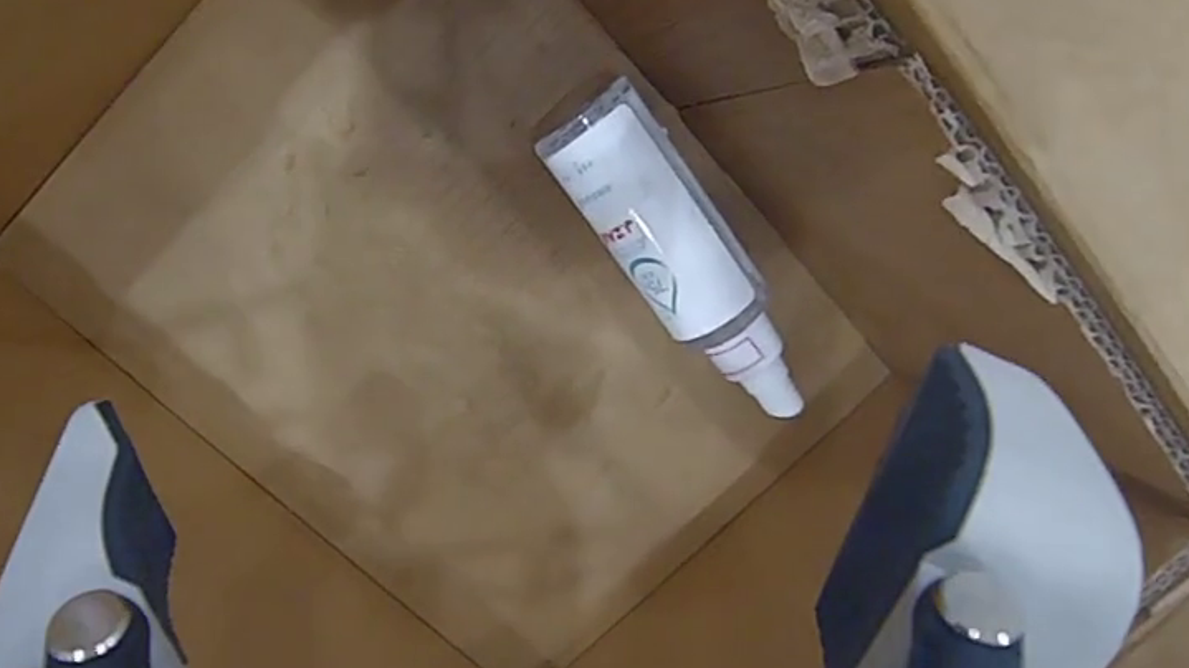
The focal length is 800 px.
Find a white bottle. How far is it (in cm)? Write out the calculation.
Position in the image: (620, 169)
Opposite edges: (640, 293), (730, 231)
Span in pixels = √((730 − 640)² + (293 − 231)²) = 109 px
Physical span ≈ 3.8 cm
Depth = focal length × physical span ÷ span in pixels = 800 × 3.8 ÷ 109 = 27.9 cm
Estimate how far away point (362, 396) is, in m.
0.315
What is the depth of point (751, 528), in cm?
33.1
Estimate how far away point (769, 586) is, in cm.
29.9
